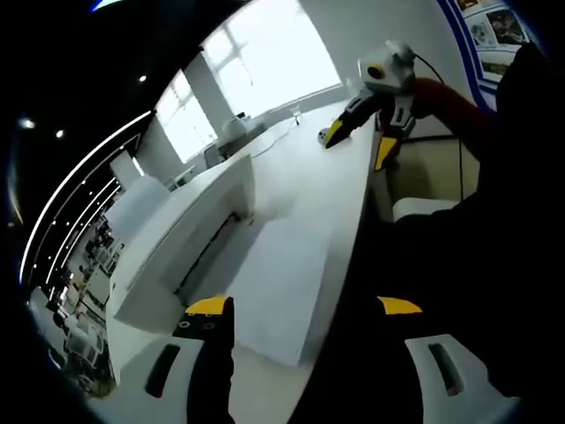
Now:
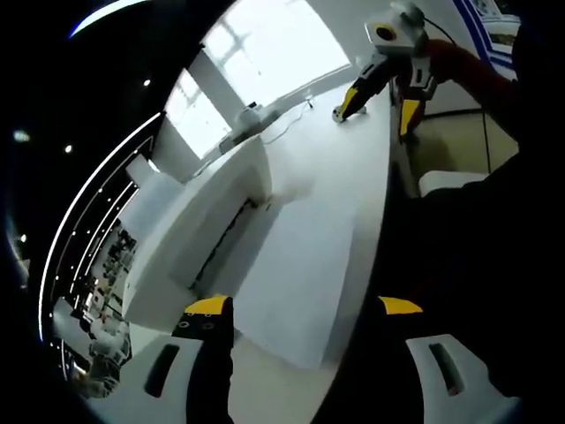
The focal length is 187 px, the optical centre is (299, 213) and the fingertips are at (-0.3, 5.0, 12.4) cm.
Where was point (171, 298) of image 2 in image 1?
[160, 301]
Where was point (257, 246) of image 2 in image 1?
[241, 257]
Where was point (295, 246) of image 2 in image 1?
[276, 260]
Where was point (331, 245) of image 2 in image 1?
[309, 261]
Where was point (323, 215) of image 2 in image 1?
[303, 235]
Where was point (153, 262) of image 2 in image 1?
[146, 265]
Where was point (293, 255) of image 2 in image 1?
[275, 268]
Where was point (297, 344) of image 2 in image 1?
[280, 345]
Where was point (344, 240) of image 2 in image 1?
[321, 257]
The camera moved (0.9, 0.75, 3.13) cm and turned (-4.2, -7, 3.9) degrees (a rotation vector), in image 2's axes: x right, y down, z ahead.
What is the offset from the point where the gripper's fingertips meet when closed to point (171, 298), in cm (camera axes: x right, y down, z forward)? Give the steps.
Same point in image 1: (160, 301)
Lens distortion: too large to triangulate
Estimated depth ≈ 20.5 cm
Right of the camera ≈ -18.8 cm
Down from the camera ≈ 12.5 cm
Offset = (right, down, depth) - fingertips = (-18.8, 12.5, 20.5) - (-0.3, 5.0, 12.4) = (-18.5, 7.5, 8.1) cm
Between the fingers? no
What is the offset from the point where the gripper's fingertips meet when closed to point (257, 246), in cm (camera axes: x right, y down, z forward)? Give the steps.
Same point in image 1: (241, 257)
Lens distortion: too large to triangulate
Estimated depth ≈ 29.7 cm
Right of the camera ≈ -6.9 cm
Down from the camera ≈ 5.4 cm
Offset = (right, down, depth) - fingertips = (-6.9, 5.4, 29.7) - (-0.3, 5.0, 12.4) = (-6.6, 0.4, 17.3) cm
Between the fingers? no
